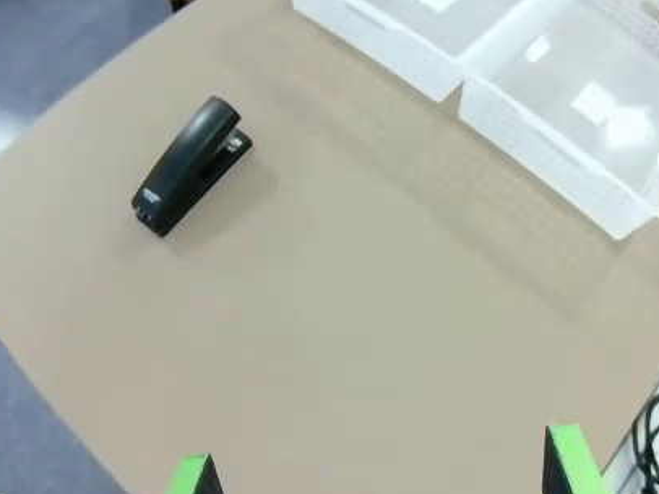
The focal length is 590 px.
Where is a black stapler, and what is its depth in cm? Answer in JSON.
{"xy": [192, 166], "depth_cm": 45.9}
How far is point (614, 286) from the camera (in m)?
0.483
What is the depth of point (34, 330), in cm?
45.5
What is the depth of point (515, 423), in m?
0.440
